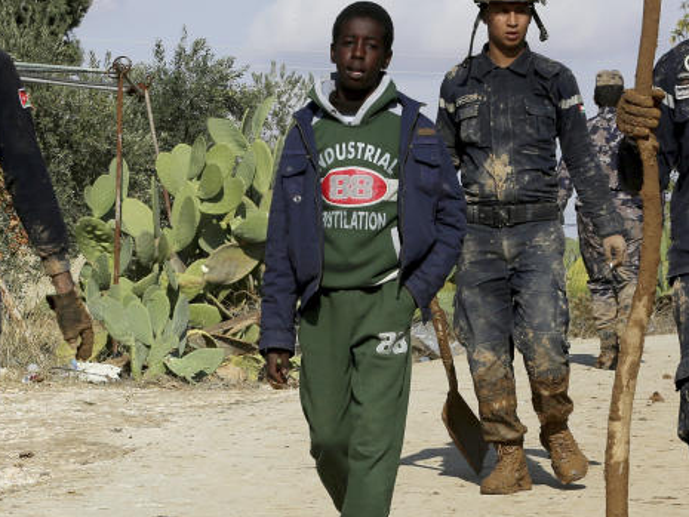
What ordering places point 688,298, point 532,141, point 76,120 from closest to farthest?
point 688,298 → point 532,141 → point 76,120

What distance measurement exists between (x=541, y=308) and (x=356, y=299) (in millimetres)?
2393

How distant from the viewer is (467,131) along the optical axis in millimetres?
8410

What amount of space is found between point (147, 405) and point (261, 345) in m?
6.63

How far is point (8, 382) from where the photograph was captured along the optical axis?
43.3 ft

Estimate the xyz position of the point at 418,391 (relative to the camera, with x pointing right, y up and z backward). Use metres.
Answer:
(0.60, -1.08, -13.14)

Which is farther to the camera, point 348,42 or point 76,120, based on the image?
point 76,120

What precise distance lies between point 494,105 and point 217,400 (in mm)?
5450

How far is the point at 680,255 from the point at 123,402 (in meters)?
7.69

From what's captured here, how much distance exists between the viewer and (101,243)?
49.7ft

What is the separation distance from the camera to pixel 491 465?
970 cm

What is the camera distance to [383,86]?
628 centimetres

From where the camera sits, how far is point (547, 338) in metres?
8.35

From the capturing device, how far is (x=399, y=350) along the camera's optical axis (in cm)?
614

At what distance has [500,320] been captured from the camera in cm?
842

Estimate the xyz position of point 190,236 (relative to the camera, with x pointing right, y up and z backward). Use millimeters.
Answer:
(-1412, 203, -15087)

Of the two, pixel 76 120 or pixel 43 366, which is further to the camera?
pixel 76 120

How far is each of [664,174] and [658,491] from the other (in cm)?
298

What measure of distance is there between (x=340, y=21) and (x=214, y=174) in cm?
893

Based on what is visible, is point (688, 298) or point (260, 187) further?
point (260, 187)

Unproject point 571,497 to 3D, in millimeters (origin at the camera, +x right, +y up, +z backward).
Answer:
(1185, -1249, -8456)

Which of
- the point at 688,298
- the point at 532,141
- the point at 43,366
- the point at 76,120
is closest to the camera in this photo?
the point at 688,298

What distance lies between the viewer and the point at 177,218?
49.2ft
